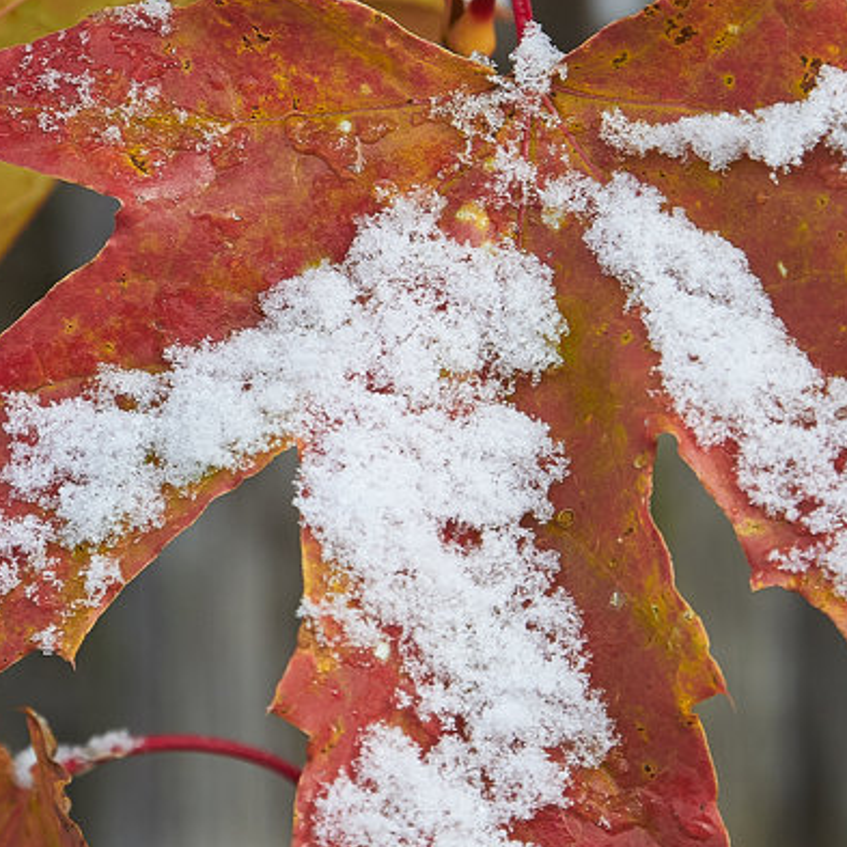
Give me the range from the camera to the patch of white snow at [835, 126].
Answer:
20.6cm
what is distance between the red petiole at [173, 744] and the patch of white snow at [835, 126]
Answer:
9.9cm
